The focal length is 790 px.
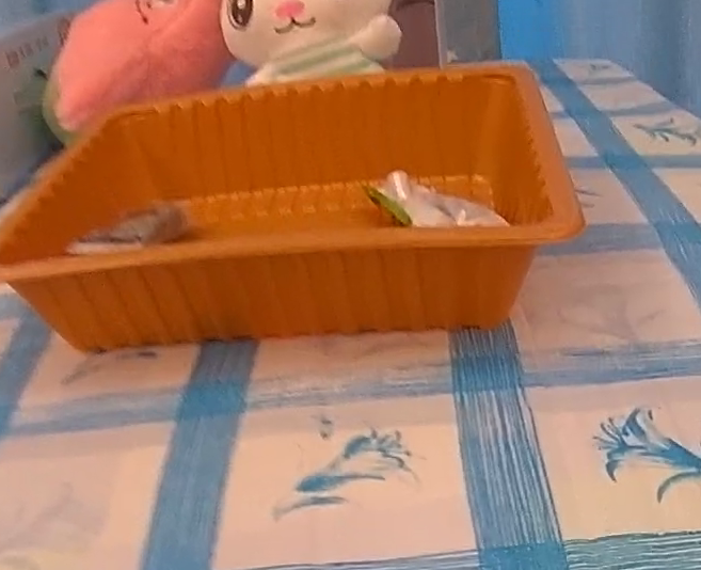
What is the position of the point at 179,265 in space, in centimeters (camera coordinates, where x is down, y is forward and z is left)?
(-1.0, 33.3, 7.1)

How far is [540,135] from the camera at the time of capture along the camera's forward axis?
1.239 feet

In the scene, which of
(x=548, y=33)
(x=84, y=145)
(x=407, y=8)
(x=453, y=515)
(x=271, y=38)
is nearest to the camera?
(x=453, y=515)

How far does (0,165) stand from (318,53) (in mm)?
275

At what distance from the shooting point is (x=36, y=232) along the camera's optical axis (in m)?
0.390

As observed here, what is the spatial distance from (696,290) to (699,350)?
51 mm

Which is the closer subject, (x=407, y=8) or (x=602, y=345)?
(x=602, y=345)

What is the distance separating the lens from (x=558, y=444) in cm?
28.2

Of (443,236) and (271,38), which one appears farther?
(271,38)

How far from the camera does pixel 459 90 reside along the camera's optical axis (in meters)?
0.469

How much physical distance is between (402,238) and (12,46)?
502mm

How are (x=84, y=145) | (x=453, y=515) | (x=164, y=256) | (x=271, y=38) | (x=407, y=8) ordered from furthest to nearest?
(x=407, y=8), (x=271, y=38), (x=84, y=145), (x=164, y=256), (x=453, y=515)

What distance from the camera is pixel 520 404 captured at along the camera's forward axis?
30.5 centimetres

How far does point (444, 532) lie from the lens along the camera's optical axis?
0.826 ft

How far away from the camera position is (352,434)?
0.302 meters

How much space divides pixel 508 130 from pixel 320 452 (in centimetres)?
24.0

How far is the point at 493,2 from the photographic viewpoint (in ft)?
2.591

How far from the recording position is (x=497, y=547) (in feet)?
0.797

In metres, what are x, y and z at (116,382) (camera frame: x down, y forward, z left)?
(0.042, 0.357, 0.108)

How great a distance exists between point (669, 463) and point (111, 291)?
9.56 inches

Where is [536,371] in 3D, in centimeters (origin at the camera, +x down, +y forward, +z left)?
(3.5, 32.3, -7.6)

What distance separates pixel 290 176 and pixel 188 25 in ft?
0.703

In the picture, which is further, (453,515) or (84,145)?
(84,145)
